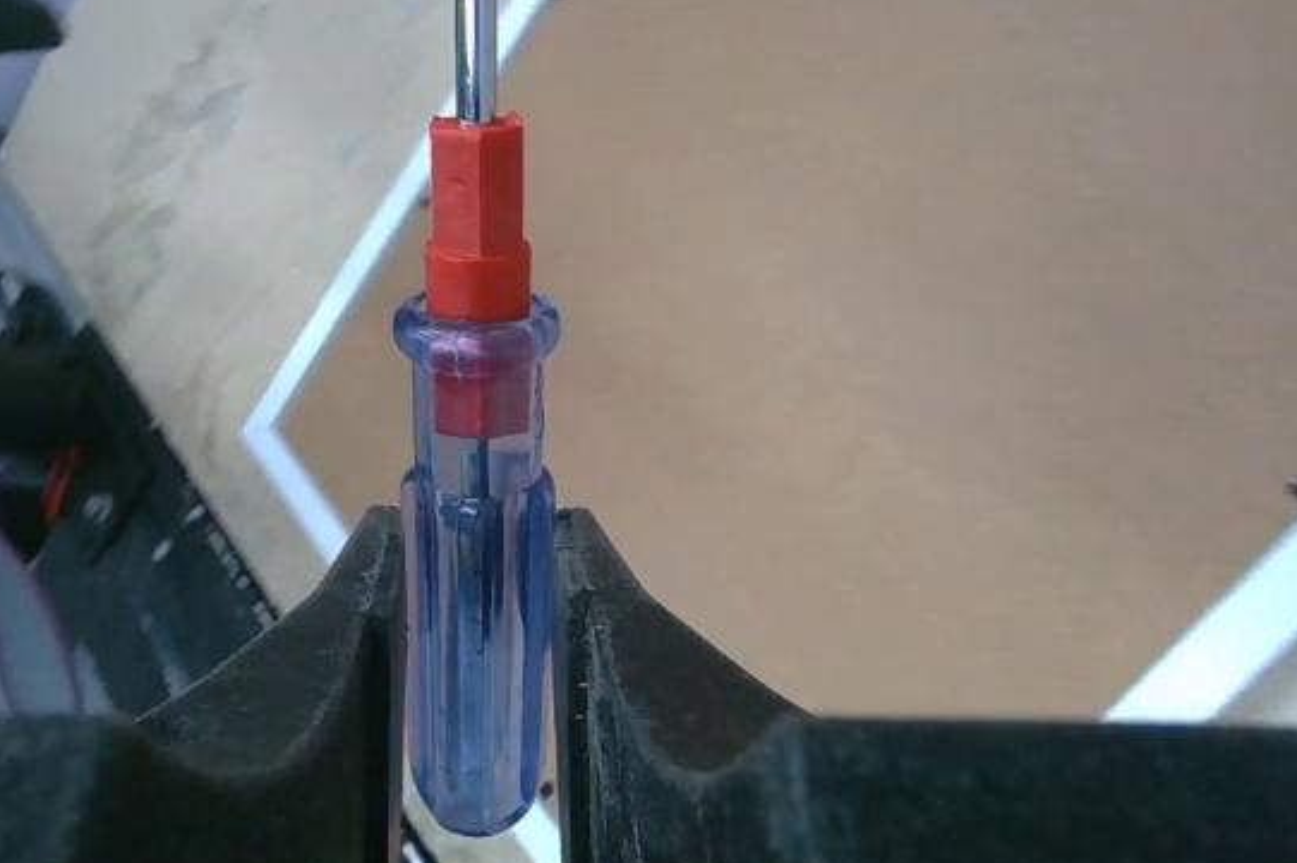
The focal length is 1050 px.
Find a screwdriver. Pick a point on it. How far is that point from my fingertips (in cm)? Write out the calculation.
Where the fingertips would meet: at (485, 522), depth ≈ 15.0 cm
Screwdriver: at (473, 327), depth ≈ 12.3 cm
Ahead = object depth - fingertip depth = 12.3 - 15.0 = -2.7 cm
Right of the fingertips ≈ -0.1 cm
Down from the fingertips ≈ -2.6 cm
Distance = sqrt(ahead^2 + right^2 + down^2) = sqrt((-2.7)^2 + (-0.1)^2 + (-2.6)^2) = 3.7 cm
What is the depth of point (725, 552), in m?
0.330
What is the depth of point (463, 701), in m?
0.139
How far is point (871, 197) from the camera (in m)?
0.319
